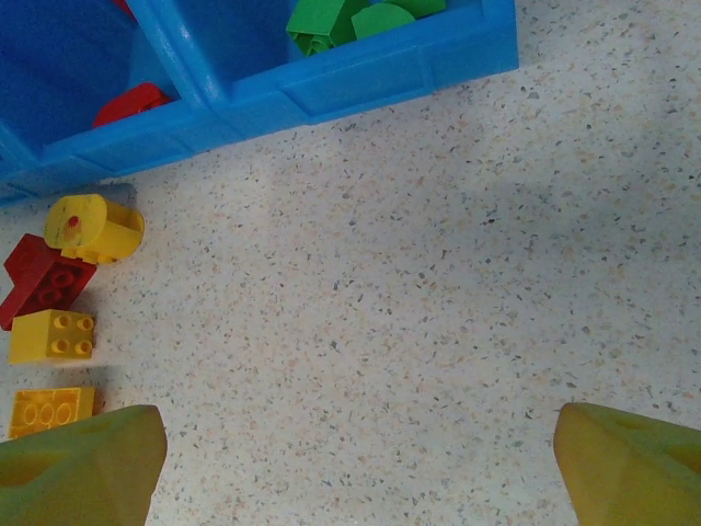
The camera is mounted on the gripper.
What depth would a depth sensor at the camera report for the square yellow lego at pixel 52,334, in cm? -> 27.6 centimeters
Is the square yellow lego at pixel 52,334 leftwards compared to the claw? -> yep
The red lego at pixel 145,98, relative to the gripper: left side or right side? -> left
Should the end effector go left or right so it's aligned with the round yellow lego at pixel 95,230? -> left
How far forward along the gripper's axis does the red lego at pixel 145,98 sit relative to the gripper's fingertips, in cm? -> 23.7 centimeters
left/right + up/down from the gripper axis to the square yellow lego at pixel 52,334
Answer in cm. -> 19.8 centimeters left and 8.9 centimeters down
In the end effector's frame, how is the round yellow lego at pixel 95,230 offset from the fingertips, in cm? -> 17.1 centimeters left, 3.0 centimeters down and 19.2 centimeters forward
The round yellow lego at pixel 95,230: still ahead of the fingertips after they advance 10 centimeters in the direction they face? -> yep
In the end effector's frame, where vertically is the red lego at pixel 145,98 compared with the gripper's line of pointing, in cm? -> 4.8 centimeters up
